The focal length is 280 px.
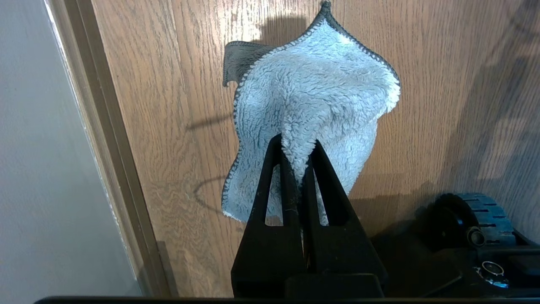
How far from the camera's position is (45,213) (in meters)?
0.342

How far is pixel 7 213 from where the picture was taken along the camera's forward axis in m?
0.294

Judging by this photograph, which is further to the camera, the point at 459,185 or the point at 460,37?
the point at 459,185

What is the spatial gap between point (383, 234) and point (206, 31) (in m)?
0.528

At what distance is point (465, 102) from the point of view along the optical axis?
47.5 centimetres

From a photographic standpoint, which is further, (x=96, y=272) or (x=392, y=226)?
(x=392, y=226)

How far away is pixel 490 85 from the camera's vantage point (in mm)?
462

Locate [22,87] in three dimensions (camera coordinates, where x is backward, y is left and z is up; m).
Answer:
(-0.312, 0.288, 0.079)

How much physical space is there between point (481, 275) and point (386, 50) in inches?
13.43

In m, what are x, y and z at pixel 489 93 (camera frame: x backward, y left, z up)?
(-0.467, -0.372, 0.109)

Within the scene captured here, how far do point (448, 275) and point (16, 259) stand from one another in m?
0.517

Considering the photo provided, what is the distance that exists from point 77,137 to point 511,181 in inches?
30.51

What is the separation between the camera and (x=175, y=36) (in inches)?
16.89

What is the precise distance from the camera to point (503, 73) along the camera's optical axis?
0.454 metres

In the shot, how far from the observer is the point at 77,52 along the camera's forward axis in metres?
0.381

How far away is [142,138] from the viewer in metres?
0.500

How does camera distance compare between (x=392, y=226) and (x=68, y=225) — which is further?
(x=392, y=226)
